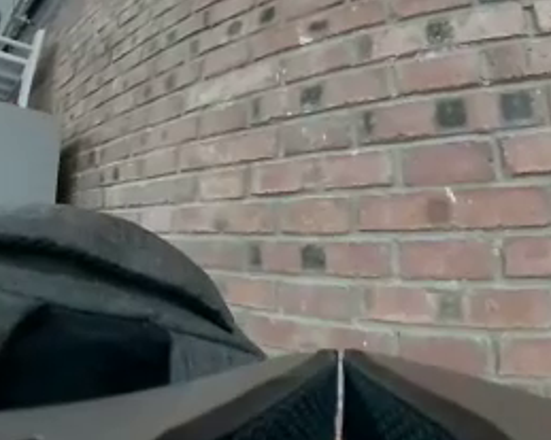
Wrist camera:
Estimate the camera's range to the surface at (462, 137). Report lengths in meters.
0.328 m
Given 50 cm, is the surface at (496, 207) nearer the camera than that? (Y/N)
Y
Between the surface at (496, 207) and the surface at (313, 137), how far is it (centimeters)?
26.4 cm
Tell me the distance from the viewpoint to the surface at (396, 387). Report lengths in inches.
3.1 in
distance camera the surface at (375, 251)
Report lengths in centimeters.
39.3 cm
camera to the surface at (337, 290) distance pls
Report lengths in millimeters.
424 mm
